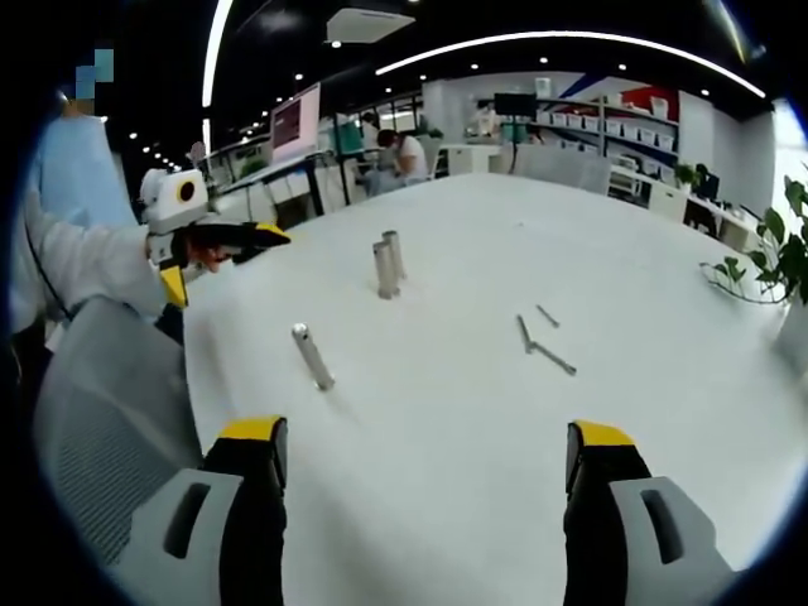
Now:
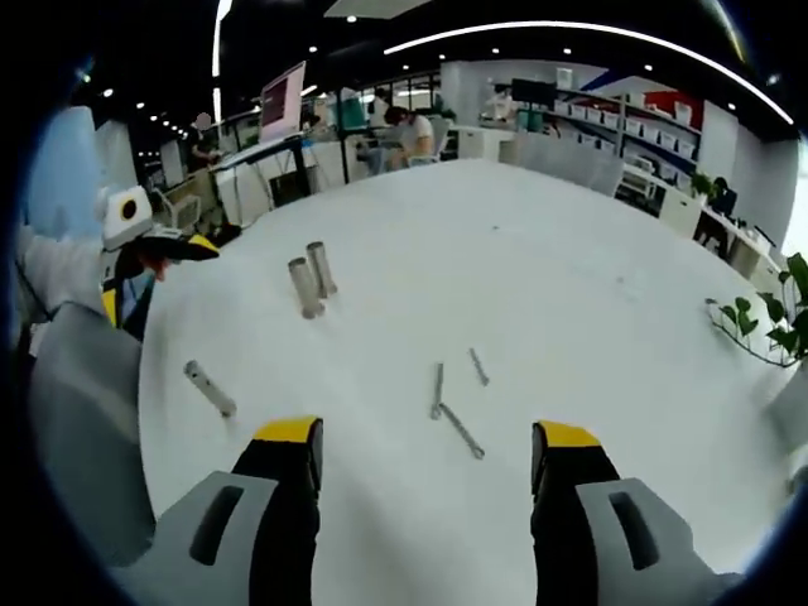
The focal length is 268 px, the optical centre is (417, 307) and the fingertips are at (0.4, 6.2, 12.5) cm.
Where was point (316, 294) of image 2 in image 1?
[392, 278]
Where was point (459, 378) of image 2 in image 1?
[537, 324]
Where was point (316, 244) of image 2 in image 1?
[390, 232]
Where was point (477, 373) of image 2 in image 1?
[548, 320]
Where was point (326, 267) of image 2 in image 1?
[399, 255]
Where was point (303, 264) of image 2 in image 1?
[385, 247]
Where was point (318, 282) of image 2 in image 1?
[393, 268]
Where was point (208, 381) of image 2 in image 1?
[315, 347]
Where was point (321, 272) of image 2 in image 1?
[395, 259]
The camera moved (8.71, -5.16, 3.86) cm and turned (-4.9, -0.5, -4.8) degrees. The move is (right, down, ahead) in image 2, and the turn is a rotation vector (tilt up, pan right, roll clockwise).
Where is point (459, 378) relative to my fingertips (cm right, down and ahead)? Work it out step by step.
In image 1: (537, 324)
Lens distortion: too large to triangulate
Depth ≈ 21.2 cm
Right of the camera ≈ 3.4 cm
Down from the camera ≈ 5.8 cm
Offset = (right, down, depth) - fingertips = (3.4, 5.8, 21.2) - (0.4, 6.2, 12.5) = (3.0, -0.4, 8.7) cm
Between the fingers? no
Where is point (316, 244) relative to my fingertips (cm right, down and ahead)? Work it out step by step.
In image 1: (390, 232)
Lens distortion: too large to triangulate
Depth ≈ 26.8 cm
Right of the camera ≈ -10.9 cm
Down from the camera ≈ -6.8 cm
Offset = (right, down, depth) - fingertips = (-10.9, -6.8, 26.8) - (0.4, 6.2, 12.5) = (-11.3, -13.0, 14.3) cm
Between the fingers? no
